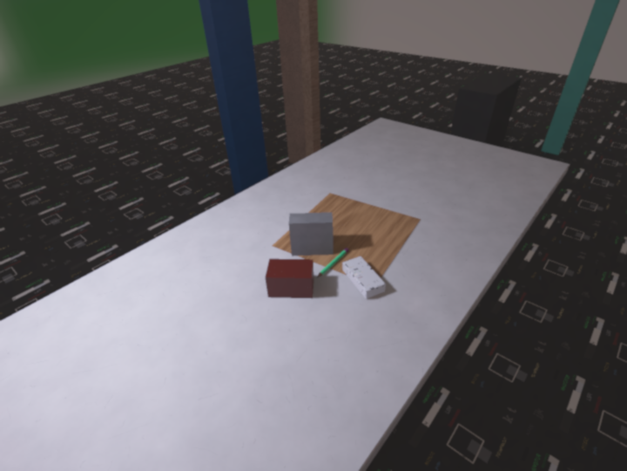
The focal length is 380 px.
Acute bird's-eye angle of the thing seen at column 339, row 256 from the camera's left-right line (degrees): 52
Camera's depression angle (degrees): 37
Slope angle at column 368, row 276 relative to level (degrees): 0
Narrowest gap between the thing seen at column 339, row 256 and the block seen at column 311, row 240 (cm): 1.3
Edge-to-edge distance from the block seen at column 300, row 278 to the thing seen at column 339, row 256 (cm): 0.5
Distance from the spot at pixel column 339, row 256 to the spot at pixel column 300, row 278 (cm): 13.4
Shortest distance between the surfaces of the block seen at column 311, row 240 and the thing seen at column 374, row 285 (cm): 5.0
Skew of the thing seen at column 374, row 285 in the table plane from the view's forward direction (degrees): 24
